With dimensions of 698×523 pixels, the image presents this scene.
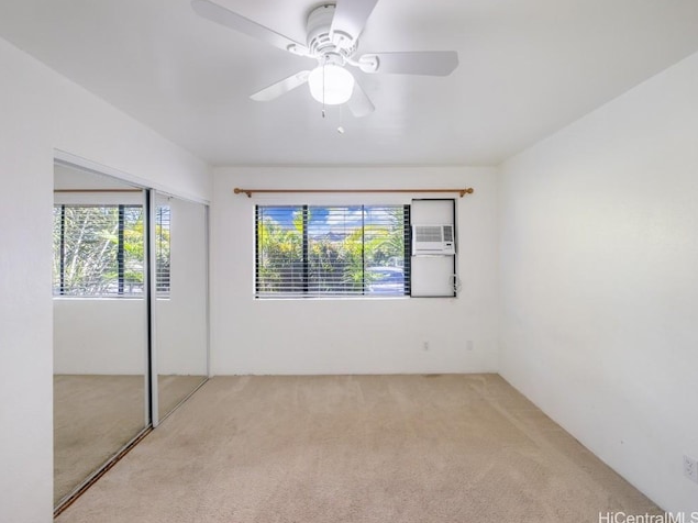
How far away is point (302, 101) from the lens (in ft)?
6.78

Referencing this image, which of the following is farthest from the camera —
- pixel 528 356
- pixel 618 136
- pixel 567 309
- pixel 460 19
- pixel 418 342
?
pixel 418 342

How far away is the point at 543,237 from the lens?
114 inches

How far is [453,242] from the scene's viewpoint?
3.78 meters

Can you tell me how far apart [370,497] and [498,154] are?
320 cm

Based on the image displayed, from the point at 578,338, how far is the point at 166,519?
2949 millimetres

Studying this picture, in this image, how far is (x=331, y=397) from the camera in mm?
3162

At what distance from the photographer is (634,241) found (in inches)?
77.1

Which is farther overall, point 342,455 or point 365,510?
point 342,455

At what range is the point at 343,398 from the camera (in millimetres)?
3137

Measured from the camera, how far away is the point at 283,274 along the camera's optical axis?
378cm

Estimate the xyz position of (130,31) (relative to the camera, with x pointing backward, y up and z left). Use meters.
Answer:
(-1.40, 1.01, 0.96)

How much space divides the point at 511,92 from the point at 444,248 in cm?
201

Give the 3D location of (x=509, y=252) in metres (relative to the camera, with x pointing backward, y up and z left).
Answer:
(-3.50, 0.10, -1.76)

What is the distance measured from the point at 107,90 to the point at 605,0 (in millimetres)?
2552

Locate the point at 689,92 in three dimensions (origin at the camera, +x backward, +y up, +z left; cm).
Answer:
(-165, 87, -176)

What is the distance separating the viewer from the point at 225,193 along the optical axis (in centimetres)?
370

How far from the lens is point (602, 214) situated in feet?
7.23

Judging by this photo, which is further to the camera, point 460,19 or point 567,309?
point 567,309

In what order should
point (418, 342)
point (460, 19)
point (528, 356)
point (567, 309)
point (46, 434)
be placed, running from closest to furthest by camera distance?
point (460, 19) → point (46, 434) → point (567, 309) → point (528, 356) → point (418, 342)

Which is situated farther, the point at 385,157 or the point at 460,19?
the point at 385,157

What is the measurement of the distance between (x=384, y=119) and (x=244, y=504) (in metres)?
2.64

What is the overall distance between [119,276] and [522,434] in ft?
10.9
